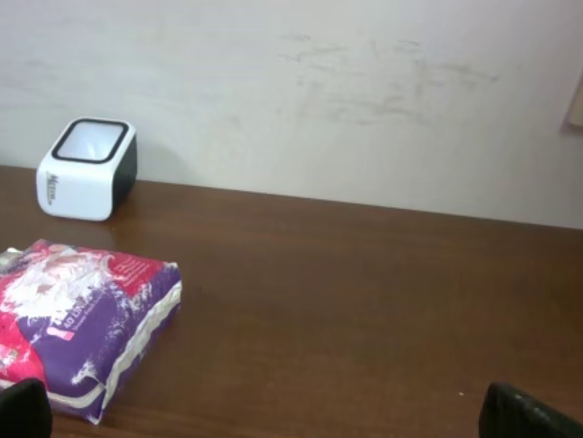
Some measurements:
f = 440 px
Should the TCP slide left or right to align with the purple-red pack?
left
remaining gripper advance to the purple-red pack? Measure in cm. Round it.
16 cm
